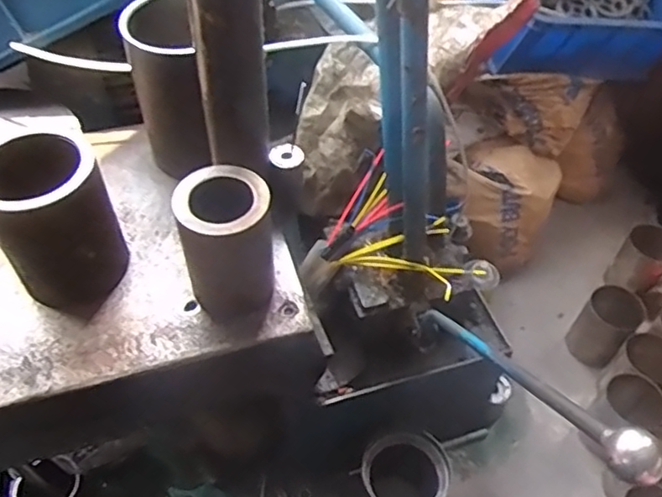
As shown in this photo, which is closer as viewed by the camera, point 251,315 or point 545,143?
point 251,315

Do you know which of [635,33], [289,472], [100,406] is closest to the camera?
[100,406]

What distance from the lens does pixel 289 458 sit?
933 millimetres

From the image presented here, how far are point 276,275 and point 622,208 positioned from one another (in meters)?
0.979

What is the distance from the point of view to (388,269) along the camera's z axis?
76.1 centimetres

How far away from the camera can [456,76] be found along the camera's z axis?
30.51 inches

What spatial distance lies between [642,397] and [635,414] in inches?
1.13

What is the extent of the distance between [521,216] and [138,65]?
2.402 feet

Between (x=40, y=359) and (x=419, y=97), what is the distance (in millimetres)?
453

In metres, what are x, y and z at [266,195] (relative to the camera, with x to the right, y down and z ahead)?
(-0.060, -0.049, 0.566)

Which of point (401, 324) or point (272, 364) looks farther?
point (401, 324)

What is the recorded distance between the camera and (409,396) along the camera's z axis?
3.075ft

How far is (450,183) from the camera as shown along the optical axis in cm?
110.6

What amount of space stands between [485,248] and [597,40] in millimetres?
407

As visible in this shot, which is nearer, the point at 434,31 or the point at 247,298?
the point at 247,298

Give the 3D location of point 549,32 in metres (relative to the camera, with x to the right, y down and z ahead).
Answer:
(0.361, -0.356, 1.011)

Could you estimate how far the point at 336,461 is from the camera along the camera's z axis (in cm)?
94.0

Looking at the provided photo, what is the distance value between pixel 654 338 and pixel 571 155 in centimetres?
40.6

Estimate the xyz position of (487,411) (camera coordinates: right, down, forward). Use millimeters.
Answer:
(261, 271, 1020)

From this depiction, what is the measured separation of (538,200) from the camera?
1120 mm

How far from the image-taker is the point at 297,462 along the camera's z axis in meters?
0.933

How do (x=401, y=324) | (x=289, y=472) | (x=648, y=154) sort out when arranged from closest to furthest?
1. (x=401, y=324)
2. (x=289, y=472)
3. (x=648, y=154)

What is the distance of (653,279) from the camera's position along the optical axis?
113.0 centimetres
